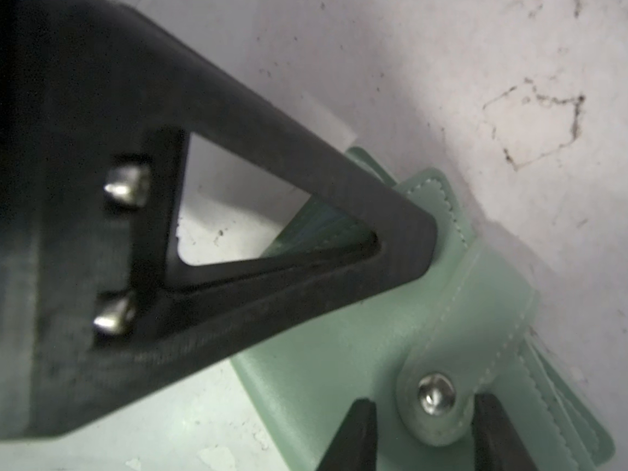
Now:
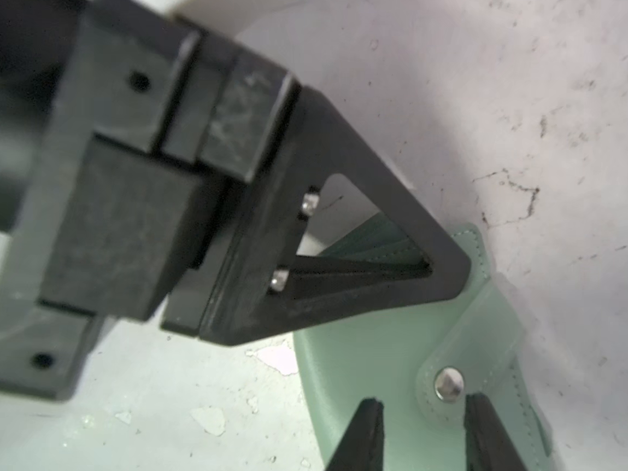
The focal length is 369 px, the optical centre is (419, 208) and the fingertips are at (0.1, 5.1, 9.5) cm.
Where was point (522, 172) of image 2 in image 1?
[555, 77]
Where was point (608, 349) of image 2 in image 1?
out of view
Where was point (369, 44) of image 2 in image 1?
out of view
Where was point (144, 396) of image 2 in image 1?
[149, 440]
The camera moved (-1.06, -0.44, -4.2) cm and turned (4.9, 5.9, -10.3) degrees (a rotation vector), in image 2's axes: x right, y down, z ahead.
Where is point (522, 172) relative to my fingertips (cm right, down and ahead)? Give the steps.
Same point in image 1: (555, 77)
Lens distortion: small, but non-square pixels can throw off triangulation
Depth by eye ≈ 14.3 cm
Right of the camera = (x − centre x) × depth / focal length = (522 − 419) × 14.3 / 369 = 4.0 cm
Down from the camera = (y − centre y) × depth / focal length = (172 − 208) × 14.3 / 369 = -1.4 cm
Offset = (right, down, depth) − fingertips = (4.0, -1.4, 14.3) − (0.1, 5.1, 9.5) = (3.9, -6.5, 4.8) cm
Between the fingers? no
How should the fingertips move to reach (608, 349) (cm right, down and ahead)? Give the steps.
Same point in image 1: out of view, so can't triangulate
Depth by eye ≈ 13.2 cm
Right of the camera ≈ 6.8 cm
Down from the camera ≈ 4.7 cm
Offset = (right, down, depth) − fingertips = (6.8, 4.7, 13.2) − (0.1, 5.1, 9.5) = (6.7, -0.4, 3.7) cm
Between the fingers? no
